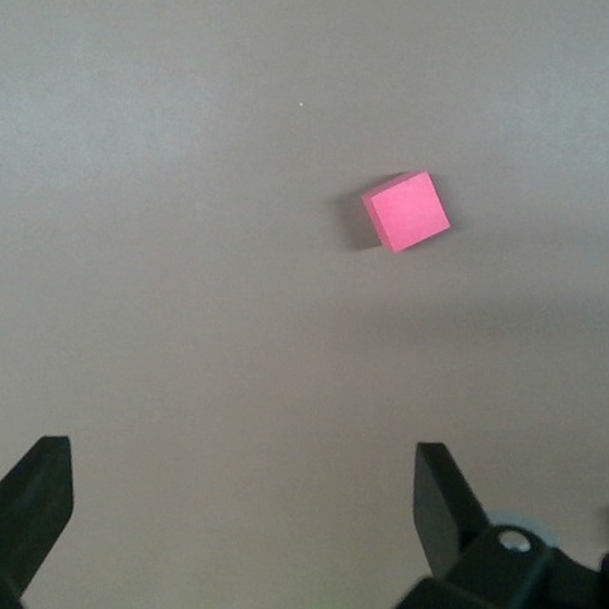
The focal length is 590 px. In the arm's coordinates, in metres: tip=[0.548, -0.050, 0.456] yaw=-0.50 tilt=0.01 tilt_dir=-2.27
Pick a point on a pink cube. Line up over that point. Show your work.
Pink cube: pixel (407, 211)
Where the gripper would land: (272, 269)
Error right in the image ~ 0.130 m
Error up in the image ~ 0.061 m
Image right, in the arm's axes = (cos(yaw), sin(yaw)) = (cos(-0.50), sin(-0.50)) = (0.878, -0.479)
Image up, in the arm's axes = (-sin(yaw), cos(yaw)) = (0.479, 0.878)
Move = error right * image right + error up * image up = 0.130 * (0.878, -0.479) + 0.061 * (0.479, 0.878) = (0.143, -0.009) m
New position = tip + move = (0.548, -0.050) + (0.143, -0.009) = (0.691, -0.059) m
Length of the move = sqrt(0.143**2 + (-0.009)**2) = 0.143 m
Lined up before moving (within 0.02 m)? 0.143 >= 0.02, so no
